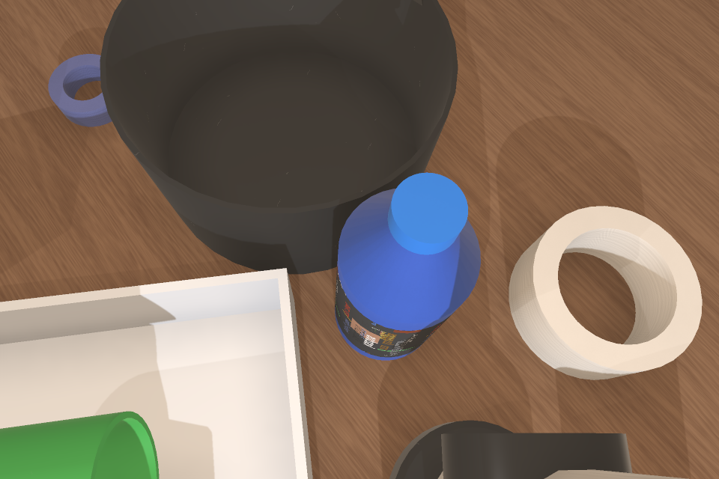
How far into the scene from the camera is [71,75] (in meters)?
0.404

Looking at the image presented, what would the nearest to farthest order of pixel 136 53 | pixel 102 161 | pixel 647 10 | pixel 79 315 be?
pixel 79 315, pixel 136 53, pixel 102 161, pixel 647 10

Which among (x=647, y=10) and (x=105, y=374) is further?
(x=647, y=10)

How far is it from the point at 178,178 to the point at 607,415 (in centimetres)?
34.1

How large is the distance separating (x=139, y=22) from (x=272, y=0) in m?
0.103

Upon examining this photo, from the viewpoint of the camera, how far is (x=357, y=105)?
0.422 metres

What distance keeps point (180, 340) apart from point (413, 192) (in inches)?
8.56

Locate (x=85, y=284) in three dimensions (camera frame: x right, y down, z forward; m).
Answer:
(-0.188, 0.031, 0.363)

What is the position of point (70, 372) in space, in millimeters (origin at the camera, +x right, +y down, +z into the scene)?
(-185, 85, 340)

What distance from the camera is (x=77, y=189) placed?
387mm

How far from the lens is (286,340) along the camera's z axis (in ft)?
0.930

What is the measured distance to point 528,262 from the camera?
34.9 centimetres

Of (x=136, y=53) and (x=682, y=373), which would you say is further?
(x=682, y=373)

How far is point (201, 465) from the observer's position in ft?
1.066

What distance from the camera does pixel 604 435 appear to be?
0.195 meters

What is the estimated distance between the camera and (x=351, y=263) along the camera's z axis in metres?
0.243

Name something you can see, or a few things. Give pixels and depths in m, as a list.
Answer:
- bottle [404,266]: 0.223 m

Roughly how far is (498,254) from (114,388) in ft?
0.904
